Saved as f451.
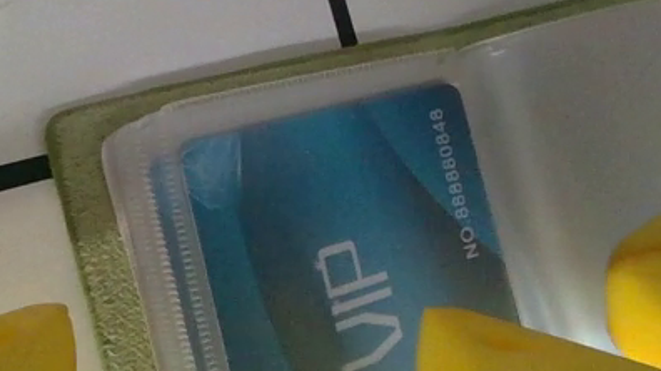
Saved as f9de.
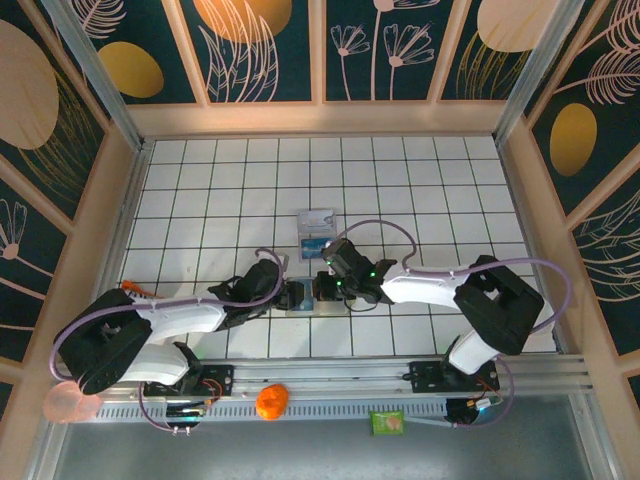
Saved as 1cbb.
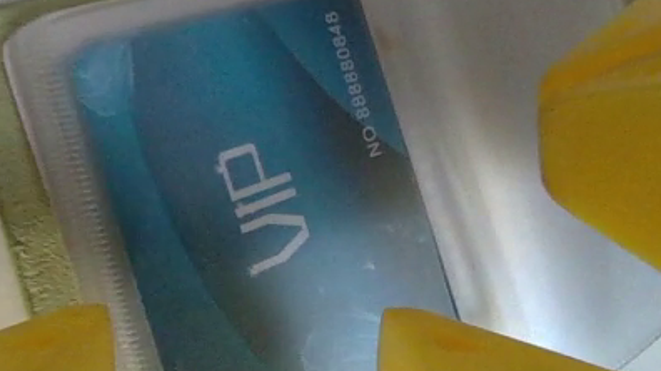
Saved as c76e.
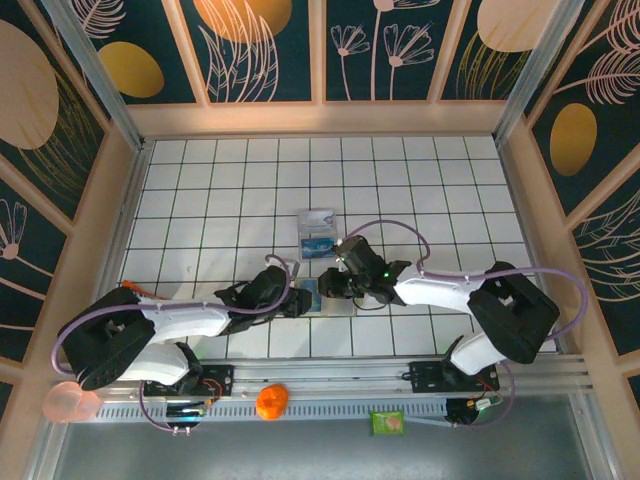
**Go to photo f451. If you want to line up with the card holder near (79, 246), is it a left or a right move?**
Left

